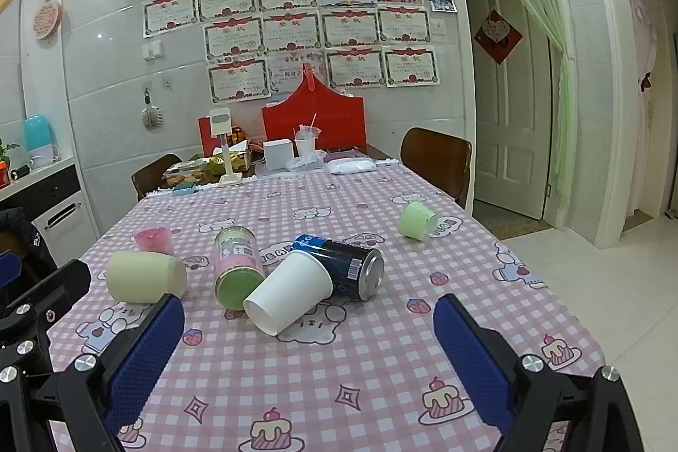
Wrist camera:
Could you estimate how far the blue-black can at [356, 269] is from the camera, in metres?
About 0.360 metres.

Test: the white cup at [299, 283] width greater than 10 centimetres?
No

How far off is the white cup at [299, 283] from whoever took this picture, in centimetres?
It's roughly 35.0 centimetres from the lens.

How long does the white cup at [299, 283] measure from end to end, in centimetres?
Probably 10.4 centimetres.

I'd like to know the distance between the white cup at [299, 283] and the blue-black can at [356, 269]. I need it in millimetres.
The distance is about 68 millimetres.

